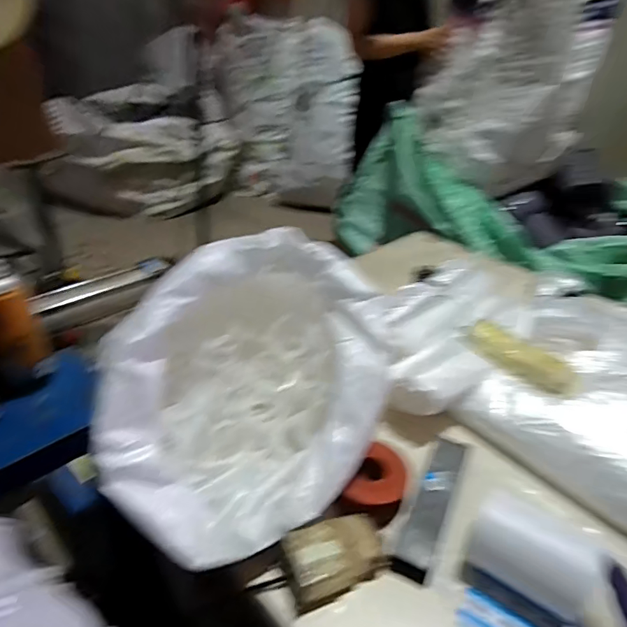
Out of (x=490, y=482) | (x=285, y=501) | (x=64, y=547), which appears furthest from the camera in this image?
(x=64, y=547)

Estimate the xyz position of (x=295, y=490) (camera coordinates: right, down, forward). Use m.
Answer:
(-0.020, 0.204, 0.532)

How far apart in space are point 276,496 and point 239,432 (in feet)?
0.411

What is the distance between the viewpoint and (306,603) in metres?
0.476

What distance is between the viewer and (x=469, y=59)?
1.530 meters

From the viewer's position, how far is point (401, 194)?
1481 mm

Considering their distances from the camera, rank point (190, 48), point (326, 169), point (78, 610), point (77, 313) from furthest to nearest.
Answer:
1. point (326, 169)
2. point (190, 48)
3. point (77, 313)
4. point (78, 610)

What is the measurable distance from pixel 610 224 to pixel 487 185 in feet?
1.347

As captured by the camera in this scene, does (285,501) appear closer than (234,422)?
Yes

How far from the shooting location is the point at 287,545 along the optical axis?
1.593ft

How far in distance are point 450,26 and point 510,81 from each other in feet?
1.015

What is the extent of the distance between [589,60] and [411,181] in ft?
1.892

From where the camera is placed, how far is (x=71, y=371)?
2.162 ft

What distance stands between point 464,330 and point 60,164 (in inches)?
98.06

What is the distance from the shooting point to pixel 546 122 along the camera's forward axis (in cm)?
140.2

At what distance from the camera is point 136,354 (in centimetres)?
52.8

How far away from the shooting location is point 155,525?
486 mm

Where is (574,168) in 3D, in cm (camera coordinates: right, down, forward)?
(81.2, -45.1, 143.8)

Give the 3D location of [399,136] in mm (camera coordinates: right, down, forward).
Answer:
(274, -561, 1468)

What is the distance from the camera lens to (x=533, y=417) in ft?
2.118

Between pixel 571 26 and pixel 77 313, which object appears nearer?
pixel 77 313

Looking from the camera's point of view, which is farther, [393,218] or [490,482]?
[393,218]

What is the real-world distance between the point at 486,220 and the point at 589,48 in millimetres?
535
